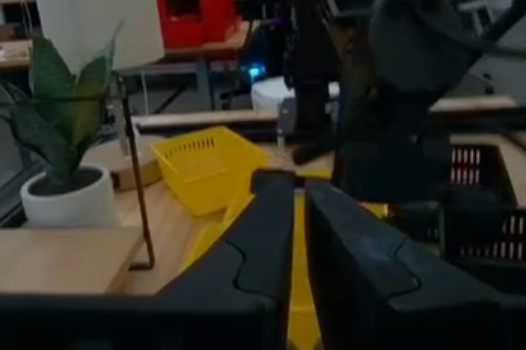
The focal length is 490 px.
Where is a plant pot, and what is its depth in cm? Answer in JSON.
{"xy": [70, 198], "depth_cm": 51.5}
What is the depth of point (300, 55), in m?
0.721
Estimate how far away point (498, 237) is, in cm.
45.4
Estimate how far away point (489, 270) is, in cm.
45.4
